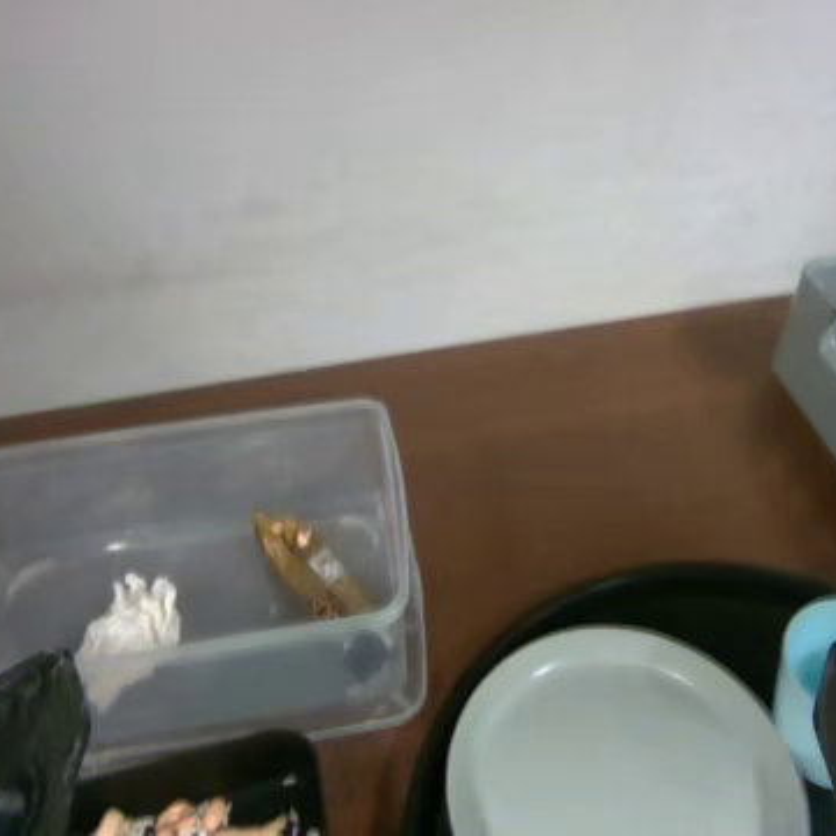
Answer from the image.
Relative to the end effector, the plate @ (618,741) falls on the right.
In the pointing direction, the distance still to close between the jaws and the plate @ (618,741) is 23.8 centimeters.
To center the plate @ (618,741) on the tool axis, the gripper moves 9.4 centimeters to the right and 28.7 centimeters down.
